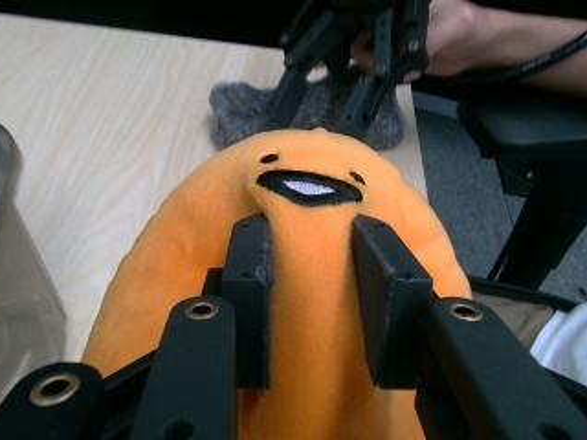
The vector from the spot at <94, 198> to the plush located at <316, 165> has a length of 24.3 cm.
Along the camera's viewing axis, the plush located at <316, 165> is 12.4 cm out.
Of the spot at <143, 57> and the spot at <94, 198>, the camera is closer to the spot at <94, 198>.
